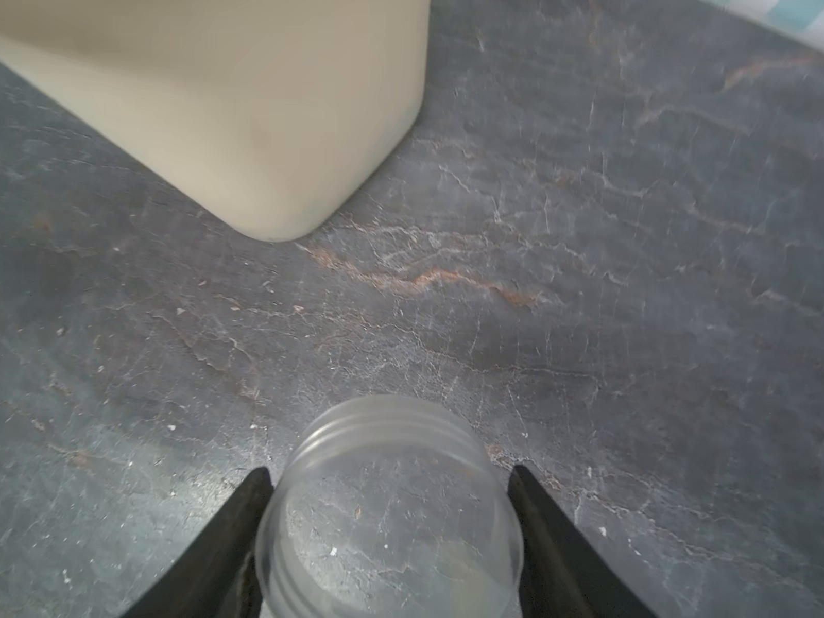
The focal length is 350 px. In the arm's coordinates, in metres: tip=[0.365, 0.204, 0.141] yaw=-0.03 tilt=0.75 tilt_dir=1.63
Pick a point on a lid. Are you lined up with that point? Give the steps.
Lid: pixel (387, 534)
Where the gripper would land, going straight down: (395, 496)
Error right in the image: about -0.001 m
Error up in the image: about -0.005 m
Image right, in the arm's axes = (cos(yaw), sin(yaw)) = (cos(-0.03), sin(-0.03)) = (1.000, -0.030)
Image up, in the arm's axes = (-sin(yaw), cos(yaw)) = (0.030, 1.000)
Move = error right * image right + error up * image up = -0.001 * (1.000, -0.030) + (-0.005) * (0.030, 1.000) = (-0.001, -0.005) m
Goal = tip + move = (0.365, 0.204) + (-0.001, -0.005) = (0.364, 0.199) m
Distance to move = sqrt((-0.001)^2 + (-0.005)^2) = 0.005 m
Lined up (within 0.02 m)? 0.005 < 0.02, so yes
